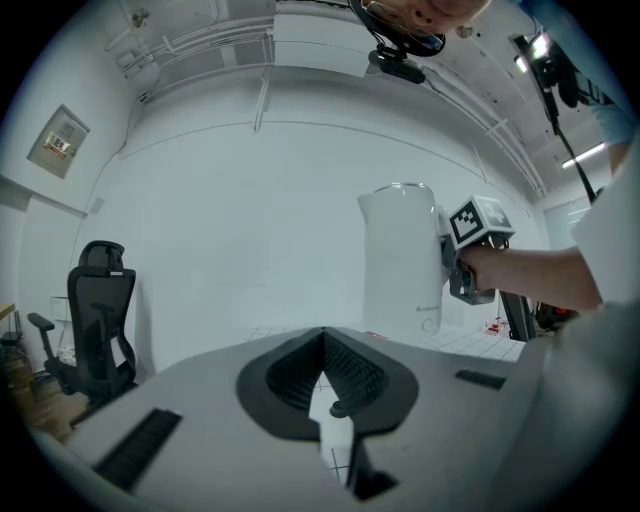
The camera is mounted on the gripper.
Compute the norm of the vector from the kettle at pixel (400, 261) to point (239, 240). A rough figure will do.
739 mm

